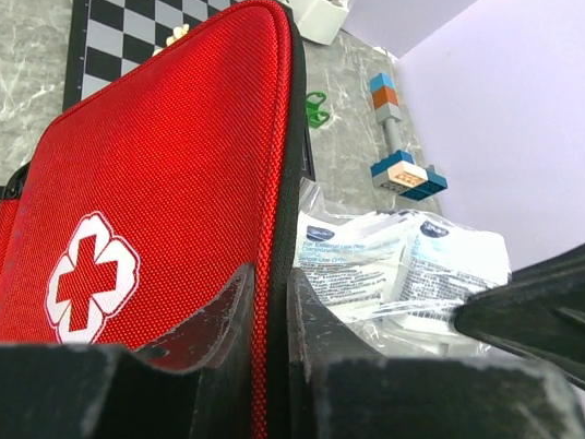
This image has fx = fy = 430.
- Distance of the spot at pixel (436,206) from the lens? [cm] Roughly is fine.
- about 83cm
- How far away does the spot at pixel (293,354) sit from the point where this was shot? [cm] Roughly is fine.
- about 8cm
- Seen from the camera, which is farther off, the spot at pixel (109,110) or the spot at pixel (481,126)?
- the spot at pixel (481,126)
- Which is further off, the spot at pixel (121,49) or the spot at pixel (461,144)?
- the spot at pixel (461,144)
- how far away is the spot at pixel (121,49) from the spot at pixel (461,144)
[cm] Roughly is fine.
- about 65cm
